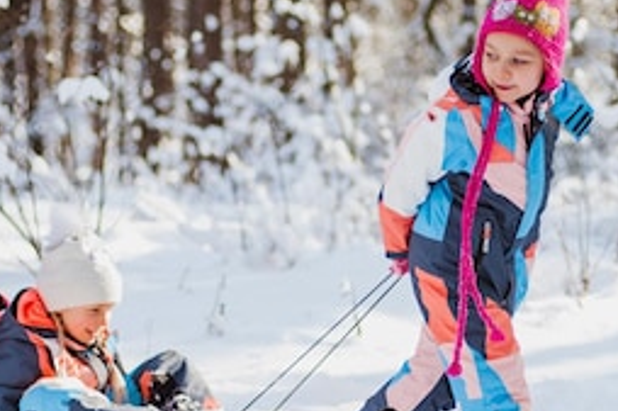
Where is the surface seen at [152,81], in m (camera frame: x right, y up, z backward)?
(-1.63, 1.30, -12.14)

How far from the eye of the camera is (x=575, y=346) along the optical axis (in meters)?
4.51

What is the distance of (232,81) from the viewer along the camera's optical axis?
9287 mm

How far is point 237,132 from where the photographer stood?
982 cm

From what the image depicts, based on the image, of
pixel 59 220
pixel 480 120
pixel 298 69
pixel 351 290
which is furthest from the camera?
pixel 298 69

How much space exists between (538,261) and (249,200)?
328 centimetres

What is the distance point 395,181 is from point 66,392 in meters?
1.14

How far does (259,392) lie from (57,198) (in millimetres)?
3744

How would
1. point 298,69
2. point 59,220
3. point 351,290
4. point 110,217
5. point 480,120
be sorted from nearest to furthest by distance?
point 480,120 < point 59,220 < point 351,290 < point 110,217 < point 298,69

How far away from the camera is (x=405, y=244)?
3212mm

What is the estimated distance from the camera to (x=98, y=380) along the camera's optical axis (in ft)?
12.1

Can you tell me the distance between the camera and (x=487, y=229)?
3067 millimetres

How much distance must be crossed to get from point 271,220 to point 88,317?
380 cm

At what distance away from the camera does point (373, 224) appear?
24.4ft

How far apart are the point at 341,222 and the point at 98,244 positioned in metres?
4.17

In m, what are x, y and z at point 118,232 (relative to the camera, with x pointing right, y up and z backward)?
(-1.18, -0.17, -7.25)

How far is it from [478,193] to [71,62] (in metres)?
14.7

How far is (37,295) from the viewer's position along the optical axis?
3.56m

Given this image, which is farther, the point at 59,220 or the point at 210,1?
the point at 210,1

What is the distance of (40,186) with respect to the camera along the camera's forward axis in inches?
325

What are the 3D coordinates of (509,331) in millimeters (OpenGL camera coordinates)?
(548, -345, -3106)

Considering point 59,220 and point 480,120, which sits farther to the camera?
point 59,220

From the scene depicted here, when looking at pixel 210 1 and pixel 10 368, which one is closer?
pixel 10 368
